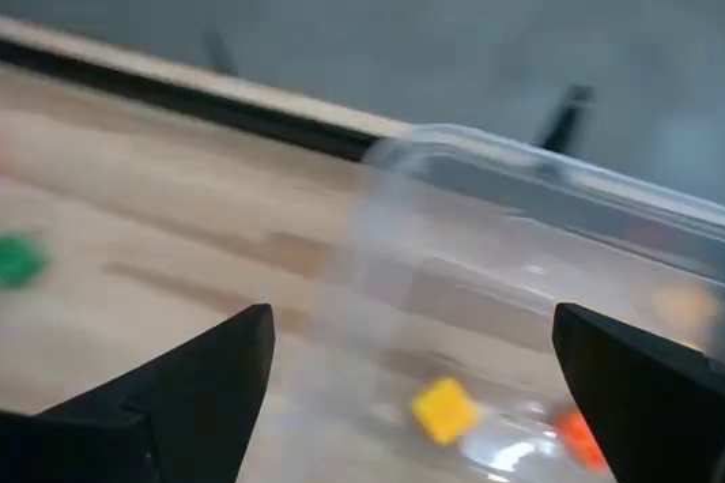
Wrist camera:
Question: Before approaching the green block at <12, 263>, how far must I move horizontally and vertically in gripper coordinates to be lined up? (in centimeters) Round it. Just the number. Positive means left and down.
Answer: [29, 8]

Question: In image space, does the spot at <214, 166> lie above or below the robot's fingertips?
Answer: above

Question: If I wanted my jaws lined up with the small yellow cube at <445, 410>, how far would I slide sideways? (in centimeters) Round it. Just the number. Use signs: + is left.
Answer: -3

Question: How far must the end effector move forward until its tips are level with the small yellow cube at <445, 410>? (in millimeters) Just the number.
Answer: 124

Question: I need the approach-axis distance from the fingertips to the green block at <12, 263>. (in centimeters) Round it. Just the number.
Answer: 22

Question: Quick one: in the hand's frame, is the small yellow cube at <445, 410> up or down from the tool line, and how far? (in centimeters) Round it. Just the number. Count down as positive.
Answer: 13

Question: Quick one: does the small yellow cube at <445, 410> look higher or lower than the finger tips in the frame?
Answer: lower

